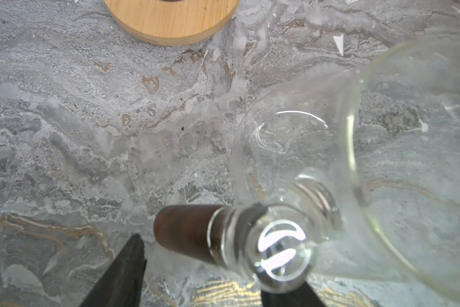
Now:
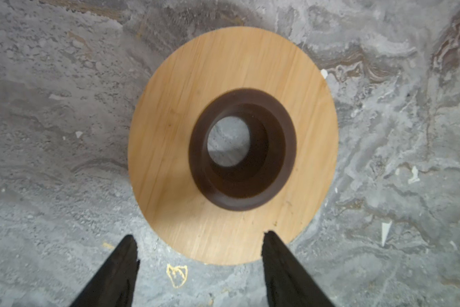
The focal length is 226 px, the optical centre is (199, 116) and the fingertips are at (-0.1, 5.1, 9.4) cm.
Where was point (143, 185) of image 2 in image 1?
out of view
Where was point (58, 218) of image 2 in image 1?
[65, 49]
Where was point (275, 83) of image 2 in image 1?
out of view
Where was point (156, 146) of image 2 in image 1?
out of view
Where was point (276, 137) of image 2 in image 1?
out of view
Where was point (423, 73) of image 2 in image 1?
out of view
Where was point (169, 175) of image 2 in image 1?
out of view
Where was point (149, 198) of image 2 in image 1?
out of view
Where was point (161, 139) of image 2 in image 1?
out of view
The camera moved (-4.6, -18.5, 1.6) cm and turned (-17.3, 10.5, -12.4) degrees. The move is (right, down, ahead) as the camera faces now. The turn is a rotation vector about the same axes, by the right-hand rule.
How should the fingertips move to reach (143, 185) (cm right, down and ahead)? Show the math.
In image 1: out of view, so can't triangulate
Depth ≈ 11.3 cm
Right of the camera ≈ -2.7 cm
Down from the camera ≈ 3.2 cm
From the fingertips = (right, down, depth) - fingertips = (-2.7, 3.2, 11.3) - (-0.1, 5.1, 9.4) = (-2.6, -1.9, 1.9) cm
Between the fingers? no
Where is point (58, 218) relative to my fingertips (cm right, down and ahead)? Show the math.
In image 1: (65, 49)
Lens distortion: small
Corrected for the turn = (65, 49) rotated by (17.3, -10.5, 12.4) degrees = (0, -99)
Disparity in y = -99 - 218 = -317 px
Pixels from centre = -99 - 116 = -215 px
Depth = (focal length * move down - pixels from centre * move ahead) / disparity = (226 * (-18.5) - (-215) * 1.6) / (-317) = (-4181 - (-344)) / (-317) = -3837 / (-317) = 12.1 cm
Right of the camera ≈ -7.5 cm
Down from the camera ≈ 5.1 cm
From the fingertips = (right, down, depth) - fingertips = (-7.5, 5.1, 12.1) - (-0.1, 5.1, 9.4) = (-7.4, 0.0, 2.7) cm
Between the fingers? no
